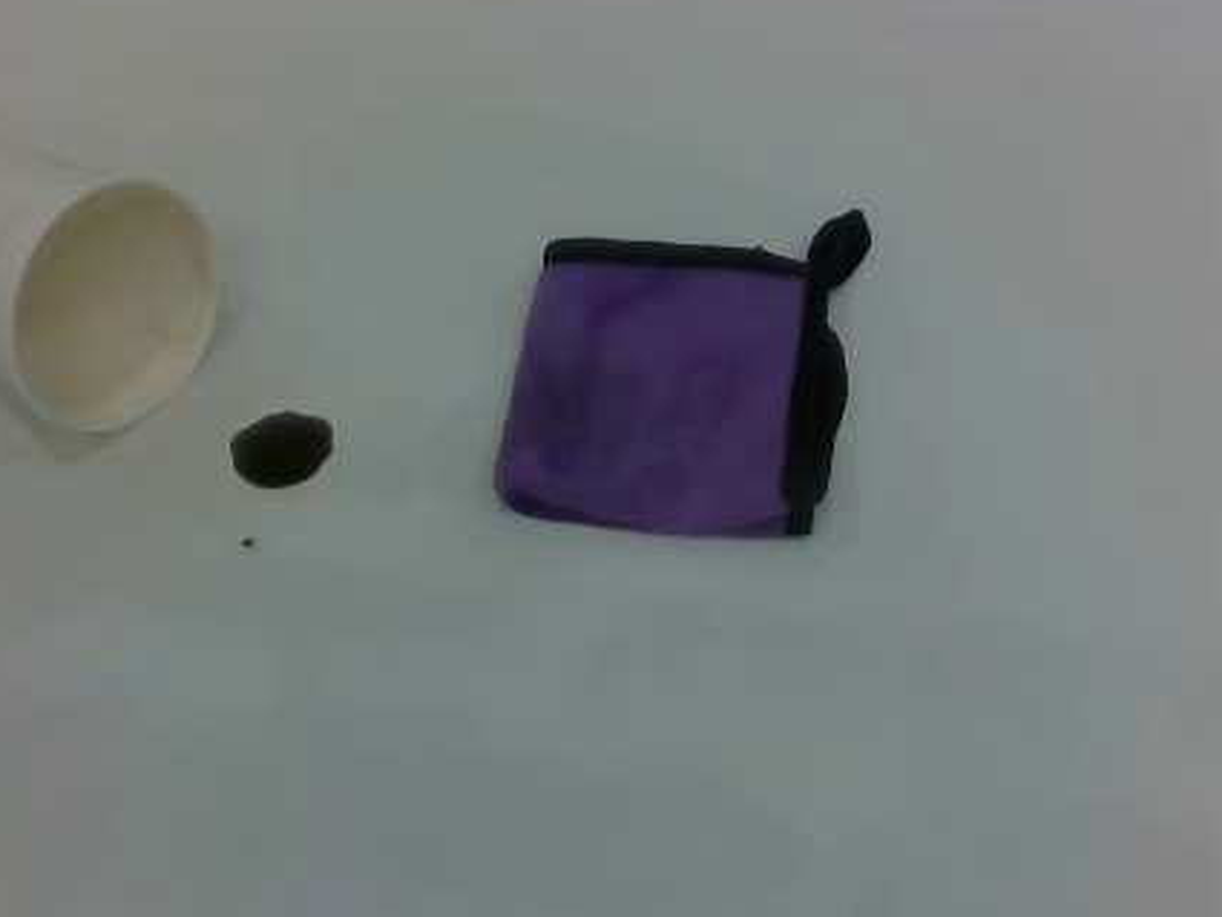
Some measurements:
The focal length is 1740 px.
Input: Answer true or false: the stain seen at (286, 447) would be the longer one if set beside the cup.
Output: false
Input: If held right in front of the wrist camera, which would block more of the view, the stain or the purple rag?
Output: the purple rag
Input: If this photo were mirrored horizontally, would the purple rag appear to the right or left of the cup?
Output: left
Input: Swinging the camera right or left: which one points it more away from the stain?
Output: right
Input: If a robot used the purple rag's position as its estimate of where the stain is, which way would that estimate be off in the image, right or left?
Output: right
